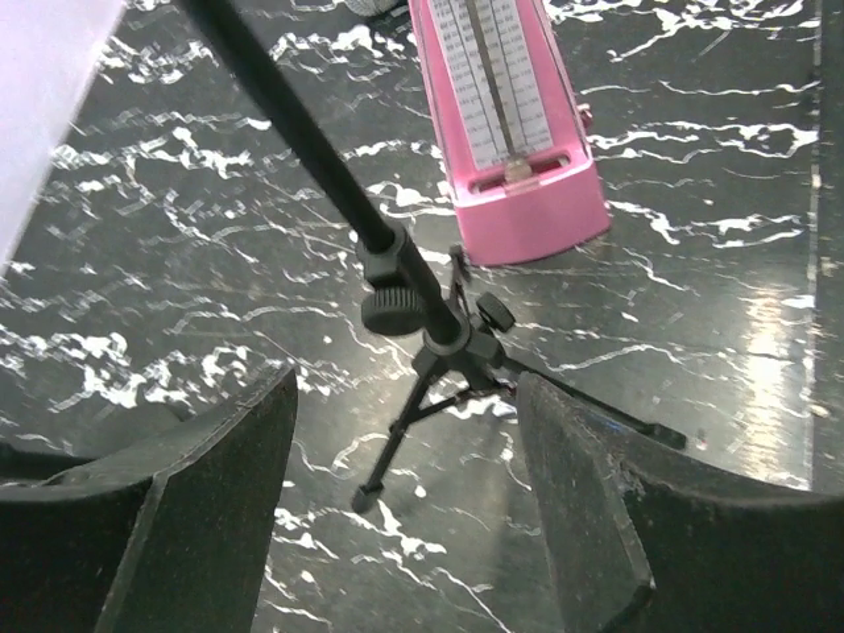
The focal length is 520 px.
fingertip plane to the tripod stand near <405, 302>: 3.4 cm
TCP approach offset of the pink metronome near <511, 124>: 16.2 cm
the pink metronome near <511, 124> horizontal offset from tool tip: right: 5.1 cm
